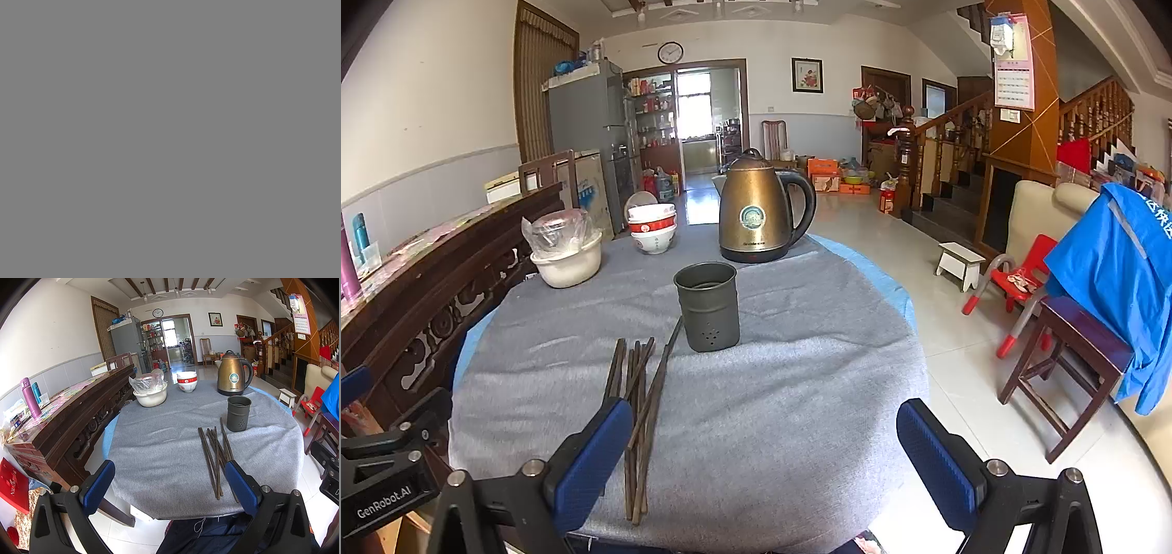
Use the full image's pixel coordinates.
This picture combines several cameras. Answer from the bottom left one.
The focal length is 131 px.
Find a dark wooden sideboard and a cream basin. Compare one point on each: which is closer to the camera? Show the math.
Dark wooden sideboard: pixel (70, 414), depth ~ 35.2 cm
Cream basin: pixel (150, 396), depth ~ 59.8 cm
Compare the depths: 35.2 < 59.8
Answer: dark wooden sideboard
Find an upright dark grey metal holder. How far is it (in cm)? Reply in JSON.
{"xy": [238, 414], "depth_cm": 35.0}
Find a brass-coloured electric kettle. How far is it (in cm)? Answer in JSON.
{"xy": [233, 375], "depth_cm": 54.7}
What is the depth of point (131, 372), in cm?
95.6
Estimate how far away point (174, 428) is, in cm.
46.9
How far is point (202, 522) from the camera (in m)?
0.194
